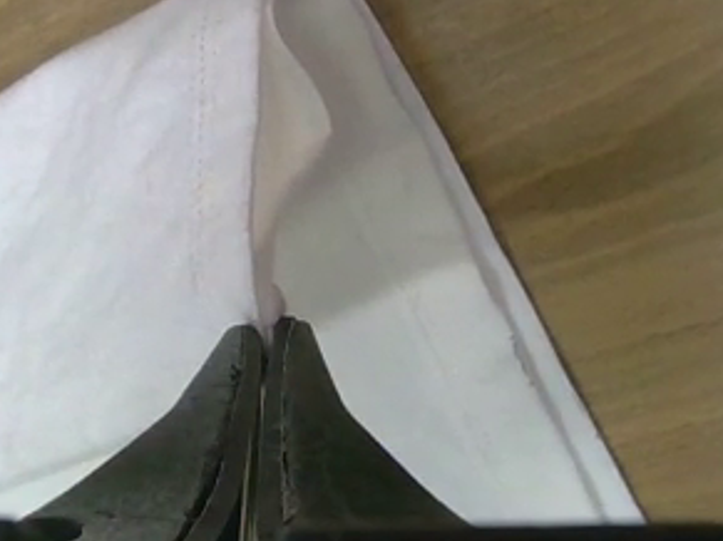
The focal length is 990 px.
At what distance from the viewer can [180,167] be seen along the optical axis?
0.207 metres

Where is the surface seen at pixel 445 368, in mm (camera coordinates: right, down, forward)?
(18, 21, 219)

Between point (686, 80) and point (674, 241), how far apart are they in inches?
1.26

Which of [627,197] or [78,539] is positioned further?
[627,197]

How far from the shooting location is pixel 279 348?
0.131 metres

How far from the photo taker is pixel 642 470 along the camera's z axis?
0.700 ft

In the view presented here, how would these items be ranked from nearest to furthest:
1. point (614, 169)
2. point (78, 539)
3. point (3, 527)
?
point (3, 527) → point (78, 539) → point (614, 169)

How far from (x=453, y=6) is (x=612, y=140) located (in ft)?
0.137

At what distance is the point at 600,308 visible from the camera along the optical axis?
0.679ft

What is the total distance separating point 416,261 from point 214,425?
116 mm

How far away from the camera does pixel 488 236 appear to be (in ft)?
0.684

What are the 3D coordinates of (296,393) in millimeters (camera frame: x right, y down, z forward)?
(-7, 14, 112)

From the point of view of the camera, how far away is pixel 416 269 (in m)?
0.214

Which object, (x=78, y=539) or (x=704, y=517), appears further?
(x=704, y=517)

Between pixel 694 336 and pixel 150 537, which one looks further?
pixel 694 336

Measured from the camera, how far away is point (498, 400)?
0.218 m

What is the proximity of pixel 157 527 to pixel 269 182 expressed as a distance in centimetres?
12.6

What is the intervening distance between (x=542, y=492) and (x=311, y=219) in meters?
0.078

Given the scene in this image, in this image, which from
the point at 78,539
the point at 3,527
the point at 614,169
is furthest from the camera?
the point at 614,169

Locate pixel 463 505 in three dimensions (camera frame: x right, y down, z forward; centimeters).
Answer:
(2.3, 5.3, 22.6)

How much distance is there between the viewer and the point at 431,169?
0.207 meters

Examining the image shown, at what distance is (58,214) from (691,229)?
138mm

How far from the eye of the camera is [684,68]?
0.624 ft
